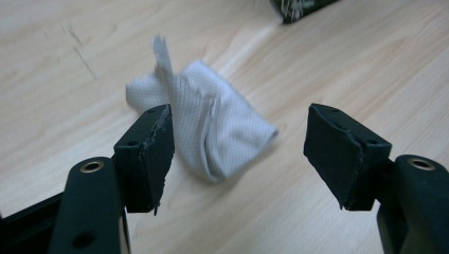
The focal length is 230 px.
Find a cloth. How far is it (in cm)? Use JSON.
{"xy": [223, 133], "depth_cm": 20.3}
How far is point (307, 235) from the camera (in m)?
0.168
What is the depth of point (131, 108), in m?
0.221
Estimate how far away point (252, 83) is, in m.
0.237
